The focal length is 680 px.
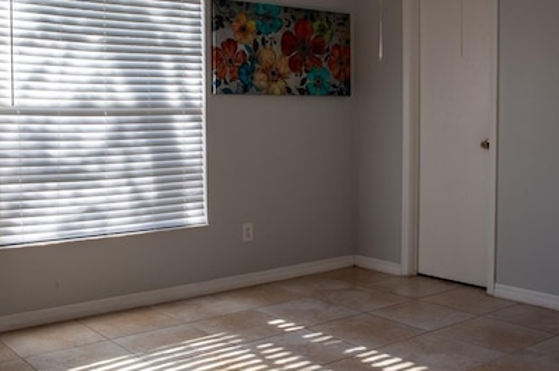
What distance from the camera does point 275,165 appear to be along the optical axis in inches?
183

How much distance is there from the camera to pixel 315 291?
175 inches

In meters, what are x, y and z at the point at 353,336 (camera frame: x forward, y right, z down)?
(3.55, 0.37, 0.76)

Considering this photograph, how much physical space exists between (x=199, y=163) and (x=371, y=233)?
1.51 meters

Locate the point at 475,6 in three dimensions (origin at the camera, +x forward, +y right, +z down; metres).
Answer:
(4.39, 1.24, -1.14)

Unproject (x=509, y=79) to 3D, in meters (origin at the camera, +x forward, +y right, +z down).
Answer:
(4.17, 1.37, -0.64)

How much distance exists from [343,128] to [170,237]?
164cm

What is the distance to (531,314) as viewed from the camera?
3.97 metres

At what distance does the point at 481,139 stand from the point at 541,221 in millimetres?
657

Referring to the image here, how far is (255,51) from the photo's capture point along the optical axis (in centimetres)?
442

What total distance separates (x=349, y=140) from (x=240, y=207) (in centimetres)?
112

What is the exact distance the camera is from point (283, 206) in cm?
473

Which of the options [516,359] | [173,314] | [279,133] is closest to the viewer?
[516,359]

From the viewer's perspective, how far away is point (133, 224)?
4005 millimetres

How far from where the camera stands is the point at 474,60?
443 centimetres

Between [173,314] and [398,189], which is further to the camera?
[398,189]

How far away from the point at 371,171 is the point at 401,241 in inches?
21.6

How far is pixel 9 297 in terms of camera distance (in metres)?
3.55

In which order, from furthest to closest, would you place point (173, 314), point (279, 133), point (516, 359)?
point (279, 133) → point (173, 314) → point (516, 359)

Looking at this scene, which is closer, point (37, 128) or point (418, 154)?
point (37, 128)

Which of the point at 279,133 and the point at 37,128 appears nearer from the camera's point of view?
the point at 37,128

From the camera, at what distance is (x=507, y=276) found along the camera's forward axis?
4.28 metres

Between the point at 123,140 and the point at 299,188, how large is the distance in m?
1.40
